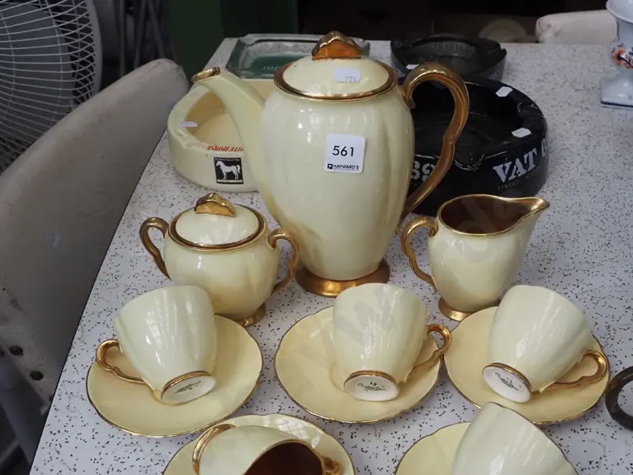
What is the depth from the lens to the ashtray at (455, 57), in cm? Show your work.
Edge pixels: (391, 54), (505, 57)
True size across the view ≈ 13.9 cm
Size in pixels = √((505 − 391)² + (57 − 54)²) = 114 px
Focal length ≈ 760 px
Depth = focal length × true size / size in pixels = 760 × 13.9 / 114 = 92.7 cm
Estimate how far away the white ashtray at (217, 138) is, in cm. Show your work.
Edge pixels: (243, 80), (243, 191)
True size across the view ≈ 11.6 cm
Size in pixels = 191 − 80 = 111 px
Depth = focal length × true size / size in pixels = 760 × 11.6 / 111 = 79.4 cm
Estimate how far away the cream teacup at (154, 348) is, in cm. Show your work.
Edge pixels: (98, 346), (217, 346)
True size across the view ≈ 8.2 cm
Size in pixels = 217 − 98 = 119 px
Depth = focal length × true size / size in pixels = 760 × 8.2 / 119 = 52.4 cm
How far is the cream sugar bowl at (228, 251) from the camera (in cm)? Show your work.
Edge pixels: (142, 223), (263, 314)
True size across the view ≈ 11.2 cm
Size in pixels = √((263 − 142)² + (314 − 223)²) = 151 px
Depth = focal length × true size / size in pixels = 760 × 11.2 / 151 = 56.4 cm
